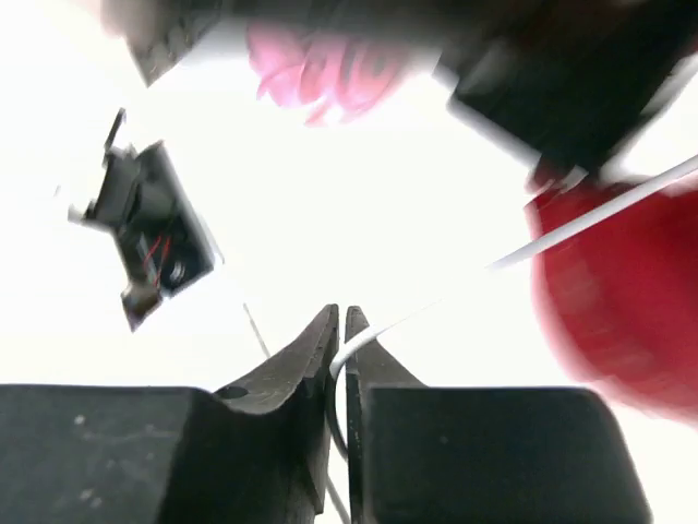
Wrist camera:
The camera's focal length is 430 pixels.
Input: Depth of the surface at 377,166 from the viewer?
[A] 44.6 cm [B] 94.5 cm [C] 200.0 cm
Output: A
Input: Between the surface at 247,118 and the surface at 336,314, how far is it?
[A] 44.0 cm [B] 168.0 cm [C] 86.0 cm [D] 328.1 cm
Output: A
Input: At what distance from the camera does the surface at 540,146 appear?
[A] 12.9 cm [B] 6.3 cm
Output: A
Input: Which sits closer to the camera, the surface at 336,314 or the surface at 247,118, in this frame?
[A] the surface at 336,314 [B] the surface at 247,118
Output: A
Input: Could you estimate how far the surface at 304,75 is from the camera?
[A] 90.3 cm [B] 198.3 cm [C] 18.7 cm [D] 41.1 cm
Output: D
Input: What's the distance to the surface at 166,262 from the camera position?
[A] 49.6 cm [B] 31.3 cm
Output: A
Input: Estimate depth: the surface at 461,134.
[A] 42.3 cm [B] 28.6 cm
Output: A
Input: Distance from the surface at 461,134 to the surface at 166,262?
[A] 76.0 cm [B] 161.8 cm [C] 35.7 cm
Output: C
